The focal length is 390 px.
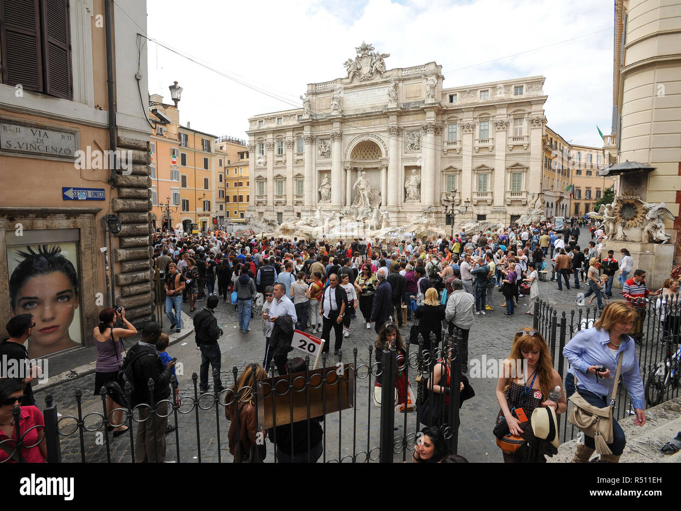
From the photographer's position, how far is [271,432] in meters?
3.60

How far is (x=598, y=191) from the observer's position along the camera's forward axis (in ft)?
207

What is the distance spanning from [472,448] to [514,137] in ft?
108

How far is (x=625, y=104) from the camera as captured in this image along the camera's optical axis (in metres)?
13.3

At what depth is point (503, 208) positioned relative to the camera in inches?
1301

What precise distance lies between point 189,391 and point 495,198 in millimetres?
32277

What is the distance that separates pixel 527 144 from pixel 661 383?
1209 inches

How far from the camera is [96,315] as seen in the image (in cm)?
814

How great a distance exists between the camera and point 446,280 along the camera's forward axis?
10.5 meters

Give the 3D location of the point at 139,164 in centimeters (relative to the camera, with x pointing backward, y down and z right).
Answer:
(-900, -211, -465)

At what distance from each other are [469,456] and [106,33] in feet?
33.5

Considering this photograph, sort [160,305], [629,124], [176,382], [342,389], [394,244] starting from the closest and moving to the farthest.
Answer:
[342,389]
[176,382]
[160,305]
[629,124]
[394,244]

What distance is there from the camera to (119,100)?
338 inches

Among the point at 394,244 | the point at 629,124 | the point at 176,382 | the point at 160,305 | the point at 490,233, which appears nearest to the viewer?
the point at 176,382

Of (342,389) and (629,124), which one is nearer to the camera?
(342,389)

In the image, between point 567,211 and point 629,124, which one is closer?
point 629,124

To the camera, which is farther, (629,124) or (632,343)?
(629,124)

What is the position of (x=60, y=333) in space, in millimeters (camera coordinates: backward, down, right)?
(-7551, 1519, -5439)

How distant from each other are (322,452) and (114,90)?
28.2 ft

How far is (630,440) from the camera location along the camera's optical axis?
4271 mm

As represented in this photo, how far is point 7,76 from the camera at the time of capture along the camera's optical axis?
21.8 feet

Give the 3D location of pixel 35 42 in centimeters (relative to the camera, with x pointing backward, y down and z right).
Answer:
(-695, -382, -546)

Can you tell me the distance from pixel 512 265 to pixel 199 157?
1526 inches
